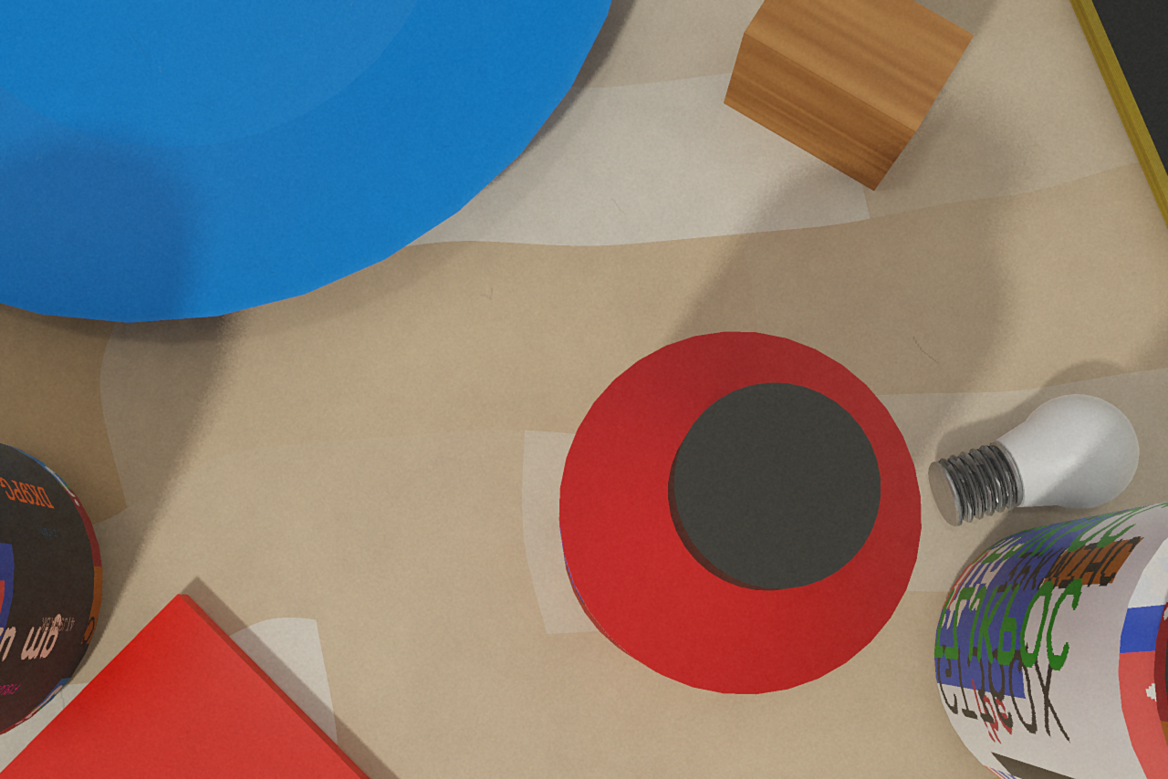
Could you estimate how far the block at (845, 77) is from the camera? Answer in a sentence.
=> Measured from the camera, the block at (845, 77) is 30.3 cm away.
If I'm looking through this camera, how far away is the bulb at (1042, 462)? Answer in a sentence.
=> The distance between the lens and the bulb at (1042, 462) is 30.7 cm.
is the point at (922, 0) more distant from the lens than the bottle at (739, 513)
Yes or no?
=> yes
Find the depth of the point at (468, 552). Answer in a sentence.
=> In this image, the depth of the point at (468, 552) is roughly 32.6 cm.
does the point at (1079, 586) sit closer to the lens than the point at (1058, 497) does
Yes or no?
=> yes
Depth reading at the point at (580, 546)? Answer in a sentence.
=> The camera sees the point at (580, 546) at a depth of 22.5 cm.
